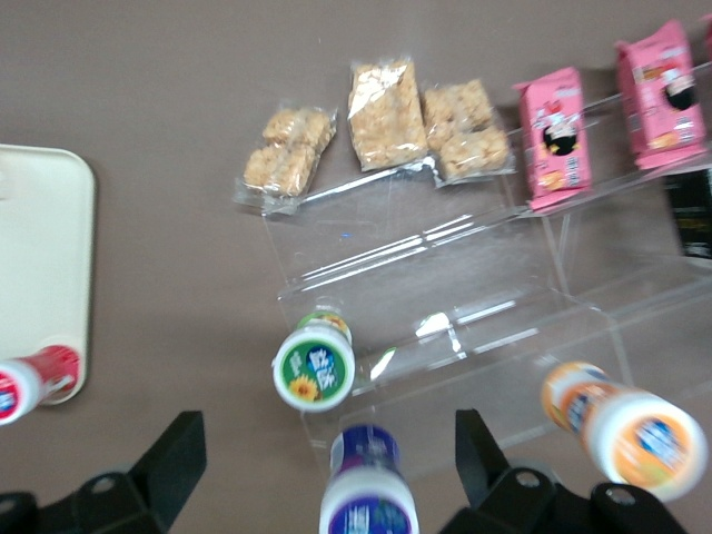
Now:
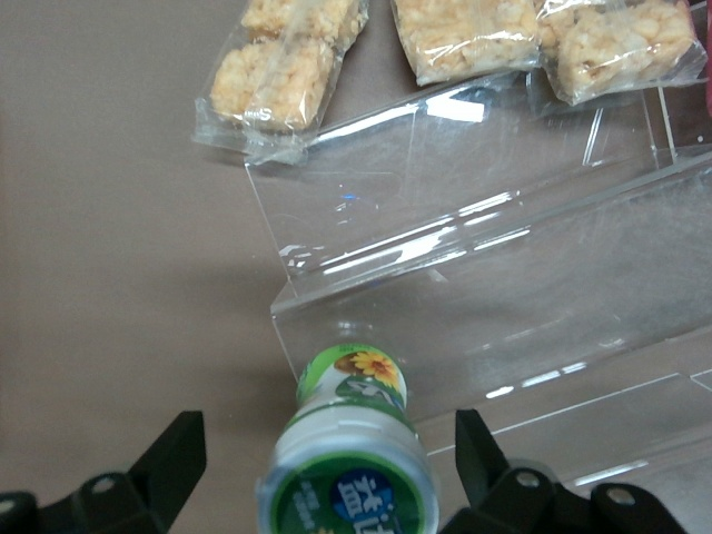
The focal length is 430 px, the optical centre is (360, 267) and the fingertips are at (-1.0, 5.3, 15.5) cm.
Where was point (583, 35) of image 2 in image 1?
[451, 146]
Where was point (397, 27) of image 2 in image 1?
[352, 138]
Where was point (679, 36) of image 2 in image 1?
[498, 149]
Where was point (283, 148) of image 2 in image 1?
[285, 205]
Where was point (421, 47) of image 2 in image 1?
[363, 151]
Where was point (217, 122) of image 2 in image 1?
[247, 191]
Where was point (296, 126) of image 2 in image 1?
[293, 194]
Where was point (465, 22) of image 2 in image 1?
[388, 137]
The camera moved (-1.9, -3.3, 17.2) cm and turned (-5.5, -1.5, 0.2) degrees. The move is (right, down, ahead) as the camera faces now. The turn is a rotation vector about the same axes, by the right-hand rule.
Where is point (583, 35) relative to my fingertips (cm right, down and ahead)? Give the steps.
In image 1: (451, 146)
Lens distortion: small
Corrected for the turn = (451, 146) rotated by (5.5, 1.5, -0.2) degrees = (466, 99)
Parallax in x = 466 − 583 = -117 px
Pixels from centre = 466 − 360 = 106 px
Depth = (focal length × move right − pixels from centre × move ahead) / parallax = (430 × (-1.9) − 106 × 17.2) / (-117) = (-817 − 1823.2) / (-117) = -2640.2 / (-117) = 22.6 cm
Right of the camera ≈ 11.8 cm
Down from the camera ≈ -12.4 cm
Offset = (right, down, depth) − fingertips = (11.8, -12.4, 22.6) − (-1.0, 5.3, 15.5) = (12.8, -17.7, 7.1) cm
If I closed now, would that point be between the fingertips? no
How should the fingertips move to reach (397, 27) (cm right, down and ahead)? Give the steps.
In image 1: (352, 138)
Lens distortion: small
Corrected for the turn = (352, 138) rotated by (5.5, 1.5, -0.2) degrees = (363, 92)
Parallax in y = 92 − 27 = 65 px
Pixels from centre = 92 − 267 = -175 px
Depth = (focal length × move down − pixels from centre × move ahead) / parallax = (430 × (-3.3) − (-175) × 17.2) / 65 = (-1419 − (-3010)) / 65 = 1591 / 65 = 24.5 cm
Right of the camera = (x − centre x) × depth / focal length = (397 − 360) × 24.5 / 430 = 2.1 cm
Down from the camera = (y − centre y) × depth / focal length = (27 − 267) × 24.5 / 430 = -13.7 cm
Offset = (right, down, depth) − fingertips = (2.1, -13.7, 24.5) − (-1.0, 5.3, 15.5) = (3.1, -19.0, 9.0) cm
If I closed now, would that point be between the fingertips? no
